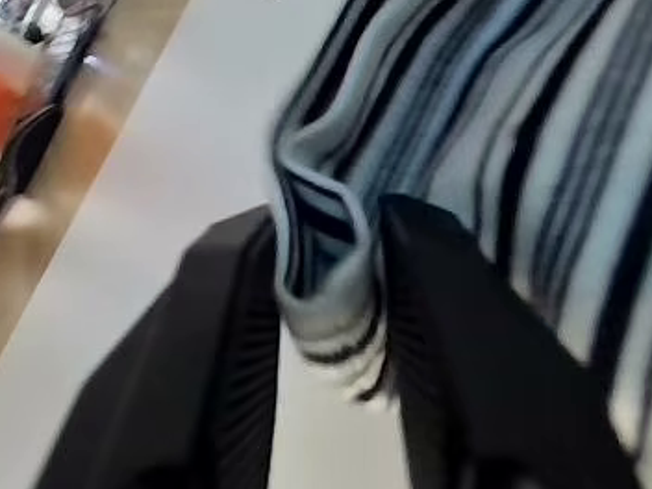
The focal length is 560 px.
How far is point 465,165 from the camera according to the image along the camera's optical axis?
0.363 ft

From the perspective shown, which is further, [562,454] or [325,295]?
[325,295]

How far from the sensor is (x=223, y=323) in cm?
6.5

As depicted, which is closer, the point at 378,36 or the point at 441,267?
the point at 441,267

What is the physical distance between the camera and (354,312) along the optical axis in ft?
0.303

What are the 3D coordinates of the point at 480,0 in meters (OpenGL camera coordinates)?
(0.034, 0.054, -0.122)

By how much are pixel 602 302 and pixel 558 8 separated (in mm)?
64

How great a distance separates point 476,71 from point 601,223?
41 mm

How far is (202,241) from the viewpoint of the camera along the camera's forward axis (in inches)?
3.08

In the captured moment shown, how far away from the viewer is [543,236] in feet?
0.333

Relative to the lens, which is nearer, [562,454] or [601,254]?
[562,454]

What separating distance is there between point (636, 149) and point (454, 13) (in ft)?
0.164

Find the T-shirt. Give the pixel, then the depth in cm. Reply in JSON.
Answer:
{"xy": [645, 93], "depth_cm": 9.4}

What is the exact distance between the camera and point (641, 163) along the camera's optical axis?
9.3cm

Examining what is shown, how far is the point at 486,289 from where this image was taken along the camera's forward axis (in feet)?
0.245

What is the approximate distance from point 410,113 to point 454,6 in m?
0.028

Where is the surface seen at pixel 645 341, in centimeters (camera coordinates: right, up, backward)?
(4.6, -1.4, -8.6)

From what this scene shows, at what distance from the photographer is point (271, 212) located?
3.40 inches
